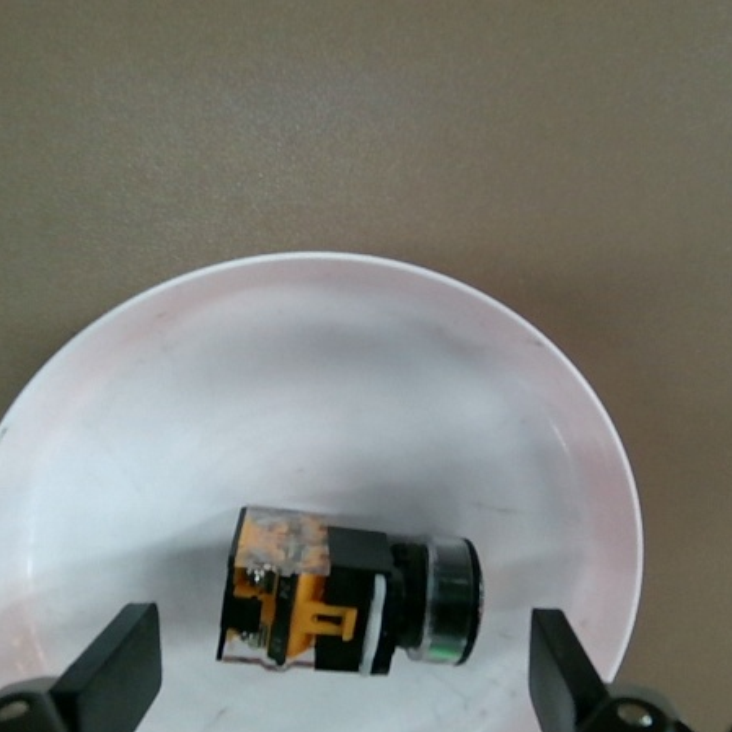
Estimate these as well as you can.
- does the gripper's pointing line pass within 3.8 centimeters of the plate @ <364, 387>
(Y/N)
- N
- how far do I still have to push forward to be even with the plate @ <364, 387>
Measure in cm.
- 2.5 centimeters
